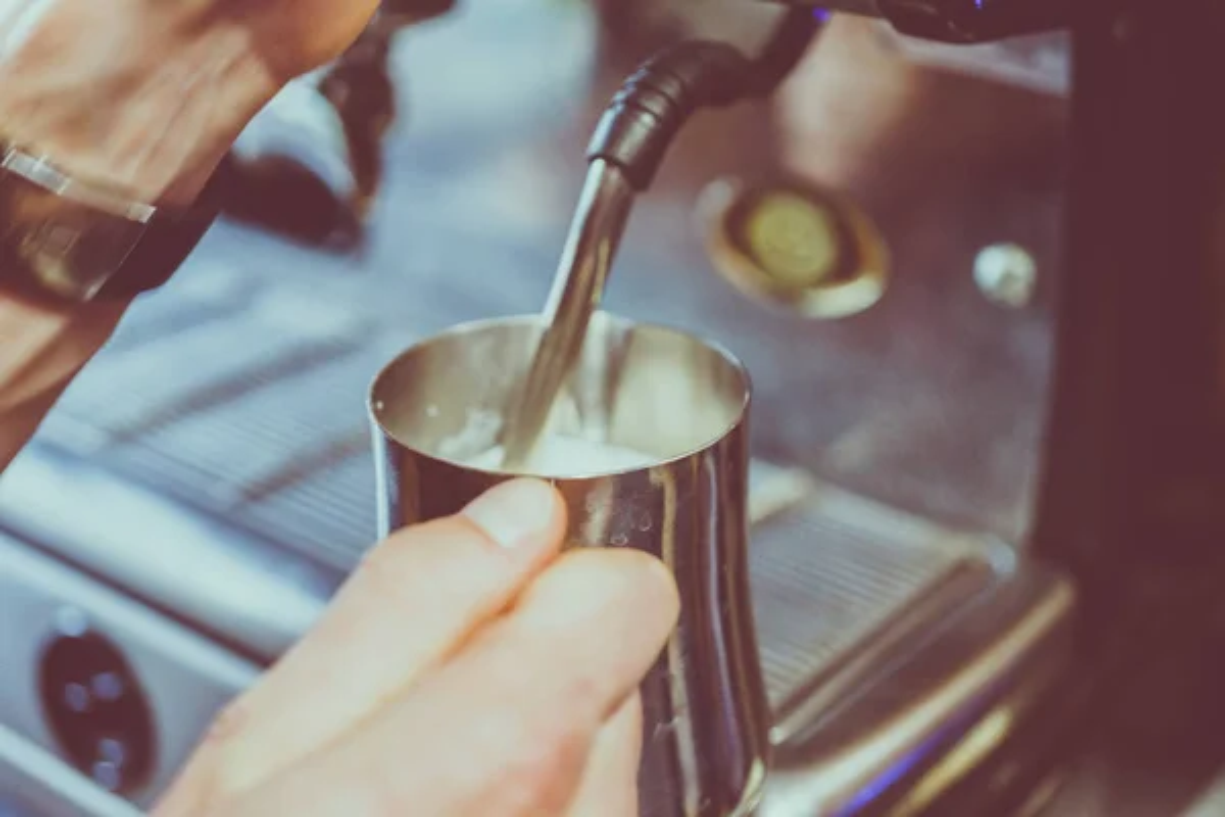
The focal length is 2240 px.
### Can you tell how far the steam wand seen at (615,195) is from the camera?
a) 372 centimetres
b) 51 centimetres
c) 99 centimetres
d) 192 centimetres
b

